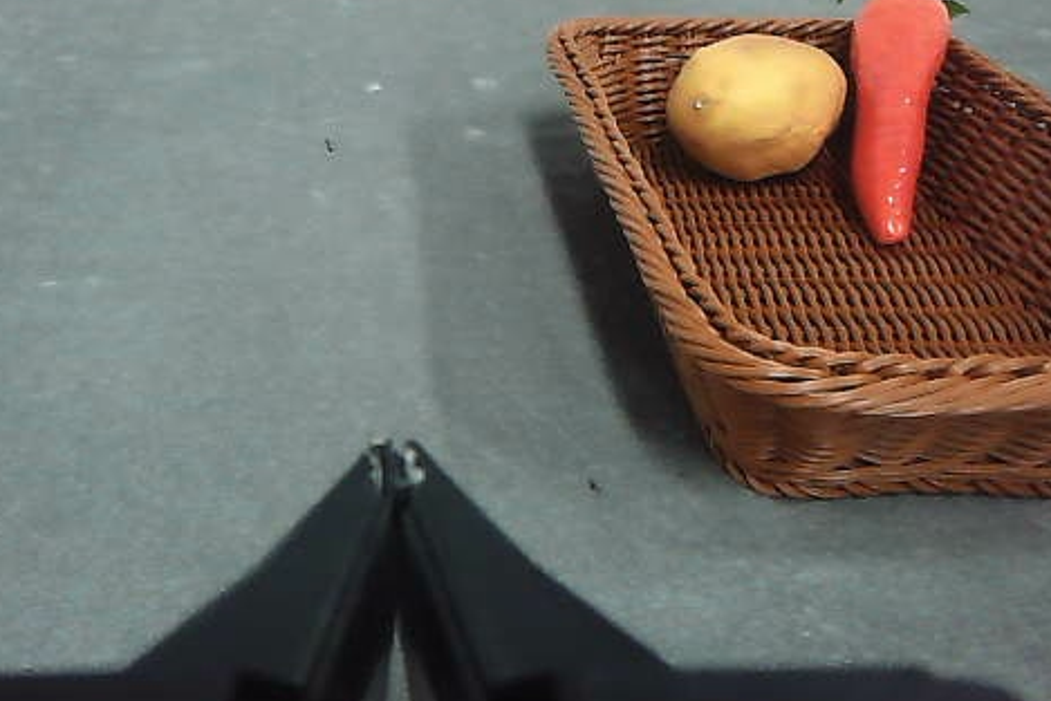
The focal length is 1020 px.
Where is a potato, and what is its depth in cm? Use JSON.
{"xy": [754, 99], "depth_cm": 41.2}
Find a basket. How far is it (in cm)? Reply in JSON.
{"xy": [854, 368], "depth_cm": 25.4}
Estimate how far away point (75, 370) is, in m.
0.34
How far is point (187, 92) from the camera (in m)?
0.56
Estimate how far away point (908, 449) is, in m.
0.28
